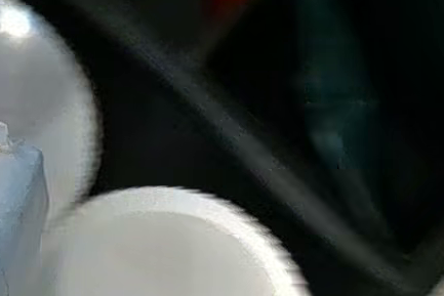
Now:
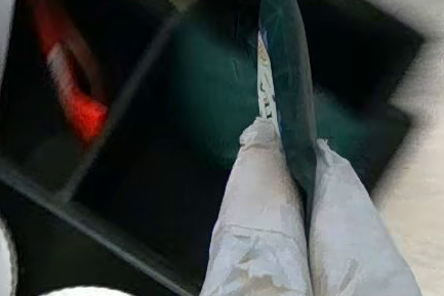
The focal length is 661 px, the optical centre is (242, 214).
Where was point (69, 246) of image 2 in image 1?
[167, 133]
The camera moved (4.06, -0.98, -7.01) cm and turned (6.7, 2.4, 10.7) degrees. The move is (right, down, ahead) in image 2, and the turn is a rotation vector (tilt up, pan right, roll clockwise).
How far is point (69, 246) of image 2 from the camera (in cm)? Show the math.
Same point in image 1: (167, 133)
Lens distortion: small
Without the rotation = (167, 133) rotated by (-6.7, -2.4, -10.7) degrees = (133, 228)
Shift in x = 133 − 69 = 64 px
Pixels from centre = 133 − 242 = -109 px
Depth = (focal length × move right − pixels from centre × move ahead) ÷ shift = (661 × 4.06 − (-109) × (-7.01)) ÷ 64 = (2683.66 − 764.09) ÷ 64 = 1919.57 ÷ 64 = 30.0 cm
